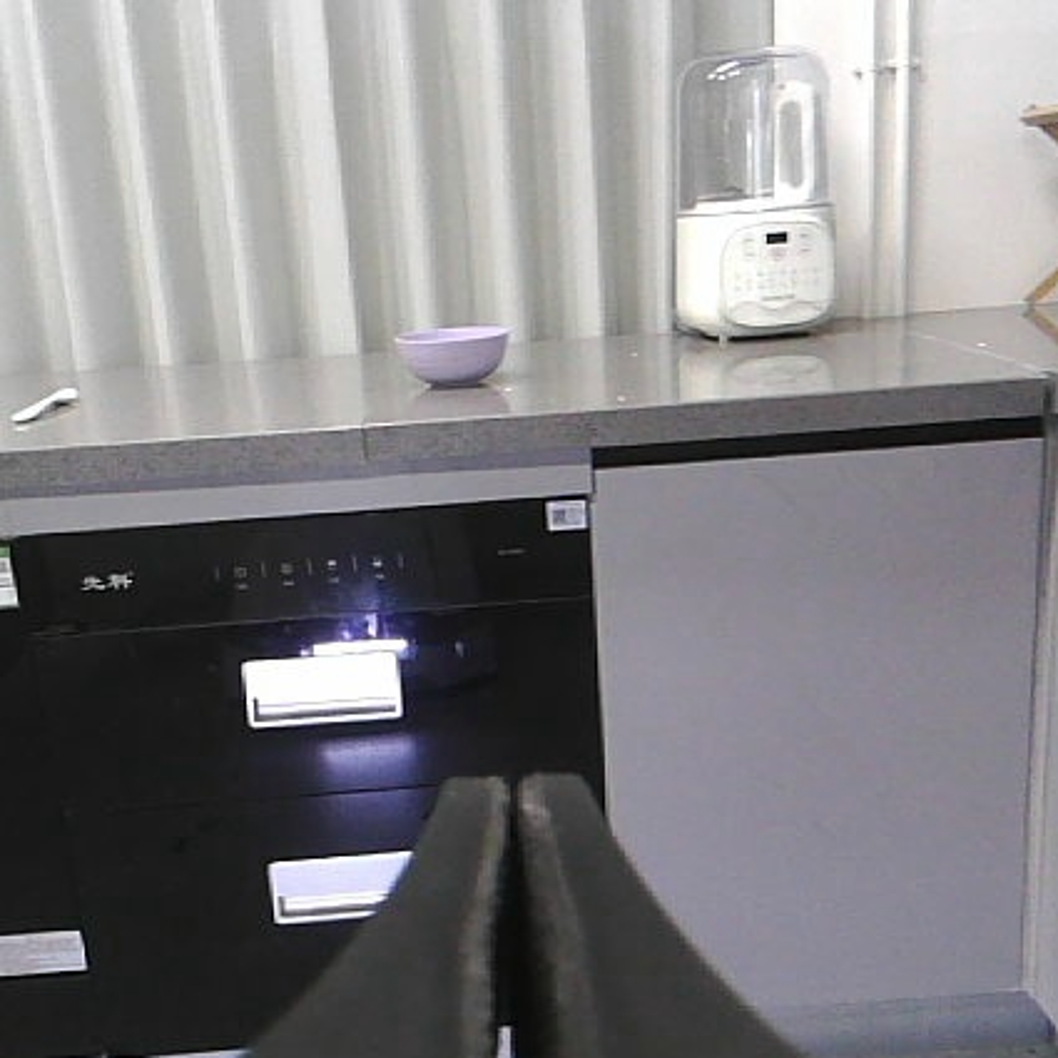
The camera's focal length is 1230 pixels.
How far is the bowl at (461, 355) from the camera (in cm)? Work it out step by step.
Actual size ~ 11.2 cm
Endpoints: (402, 355), (501, 355)
Size in pixels = 501 - 402 = 99 px
Depth = focal length * actual size / size in pixels = 1230 * 11.2 / 99 = 139.2 cm
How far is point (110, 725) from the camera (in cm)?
130.4
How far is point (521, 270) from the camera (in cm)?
179.4
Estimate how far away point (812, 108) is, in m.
1.577
